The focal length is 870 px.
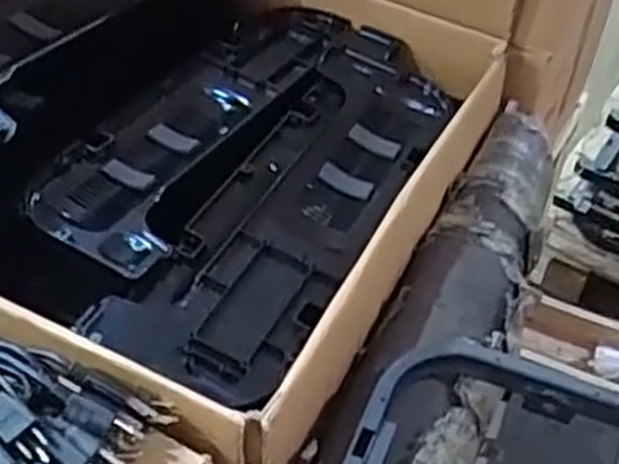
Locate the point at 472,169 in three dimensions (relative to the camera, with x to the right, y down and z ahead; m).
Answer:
(0.177, -0.068, 0.949)

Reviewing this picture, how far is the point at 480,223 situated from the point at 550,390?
0.214m

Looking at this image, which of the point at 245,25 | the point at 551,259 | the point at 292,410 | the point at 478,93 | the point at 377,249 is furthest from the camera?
the point at 551,259

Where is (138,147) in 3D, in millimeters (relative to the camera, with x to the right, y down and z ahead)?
(-174, -85, 879)

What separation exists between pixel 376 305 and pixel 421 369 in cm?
11.2

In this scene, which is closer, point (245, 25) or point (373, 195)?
point (373, 195)

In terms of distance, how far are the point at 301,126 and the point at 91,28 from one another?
0.242 meters

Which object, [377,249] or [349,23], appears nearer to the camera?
[377,249]

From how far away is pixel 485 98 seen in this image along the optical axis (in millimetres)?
941

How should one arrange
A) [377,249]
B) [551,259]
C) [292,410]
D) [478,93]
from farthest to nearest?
[551,259], [478,93], [377,249], [292,410]

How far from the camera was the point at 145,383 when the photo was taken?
25.41 inches

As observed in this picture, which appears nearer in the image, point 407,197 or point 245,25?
point 407,197

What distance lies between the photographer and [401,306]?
0.812 m

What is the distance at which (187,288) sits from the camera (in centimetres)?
75.4

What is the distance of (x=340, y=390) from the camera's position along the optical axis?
0.771m

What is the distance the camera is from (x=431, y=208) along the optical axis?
89.0cm

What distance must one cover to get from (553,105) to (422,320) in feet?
1.460

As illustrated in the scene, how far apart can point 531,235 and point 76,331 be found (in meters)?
0.472

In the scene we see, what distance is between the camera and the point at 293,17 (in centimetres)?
107.7

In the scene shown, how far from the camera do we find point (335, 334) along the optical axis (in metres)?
0.713

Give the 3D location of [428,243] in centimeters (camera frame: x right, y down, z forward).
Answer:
(11.9, 1.1, 87.2)

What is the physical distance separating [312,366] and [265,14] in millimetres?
531

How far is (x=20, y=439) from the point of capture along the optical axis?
570 millimetres
